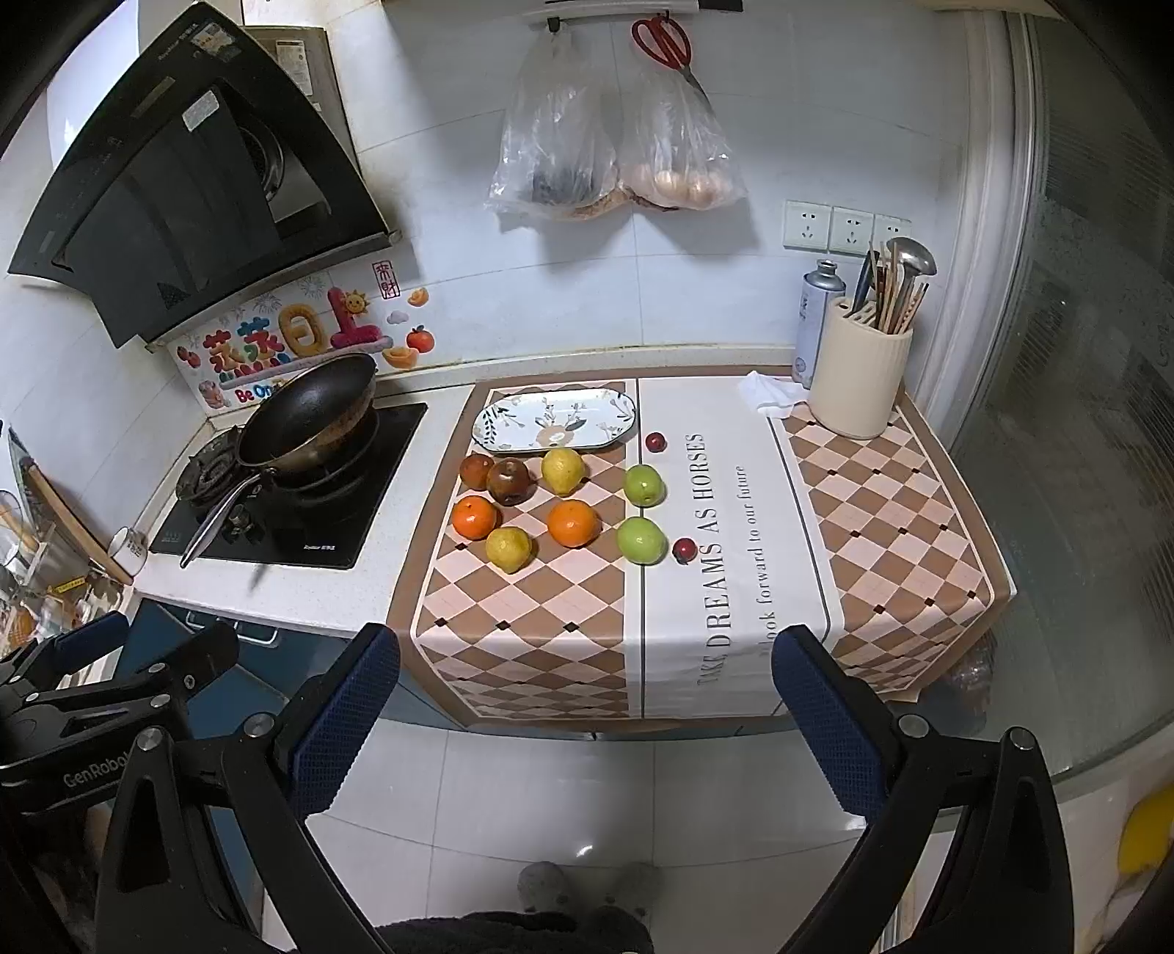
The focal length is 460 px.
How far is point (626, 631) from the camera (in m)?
0.502
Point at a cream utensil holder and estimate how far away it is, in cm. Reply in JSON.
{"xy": [862, 362], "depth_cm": 57.0}
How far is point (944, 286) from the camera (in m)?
0.582
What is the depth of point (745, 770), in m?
0.981
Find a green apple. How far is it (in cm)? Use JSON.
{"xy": [642, 541], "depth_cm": 54.1}
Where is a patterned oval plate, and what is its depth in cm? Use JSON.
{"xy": [588, 419], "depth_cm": 75.6}
